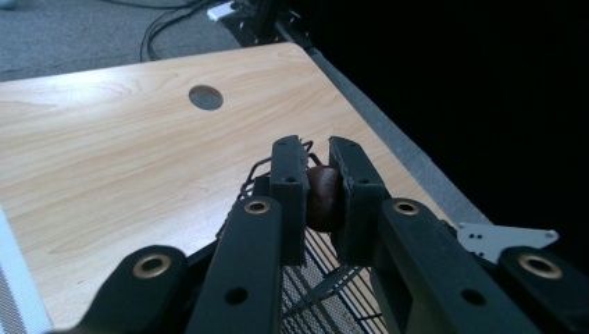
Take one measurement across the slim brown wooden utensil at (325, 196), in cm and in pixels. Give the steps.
True size ≈ 2.1 cm
Endpoints: (325, 167), (325, 231)
Size in the image = 231 - 167 = 64 px
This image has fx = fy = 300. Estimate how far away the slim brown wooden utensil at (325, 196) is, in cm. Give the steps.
Depth = focal length · true size / size in the image = 300 · 2.1 / 64 = 9.8 cm
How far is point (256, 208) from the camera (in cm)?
7.8
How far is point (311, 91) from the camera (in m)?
0.54
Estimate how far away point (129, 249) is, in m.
0.30
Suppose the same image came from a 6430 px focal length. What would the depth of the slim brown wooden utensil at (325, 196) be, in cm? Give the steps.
Depth = focal length · true size / size in the image = 6430 · 2.1 / 64 = 211.0 cm
